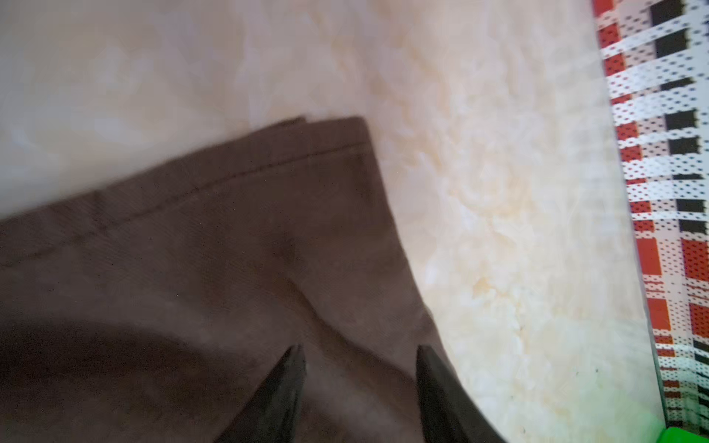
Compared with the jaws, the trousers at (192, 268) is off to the left.
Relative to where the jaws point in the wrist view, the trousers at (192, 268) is 2 centimeters up.
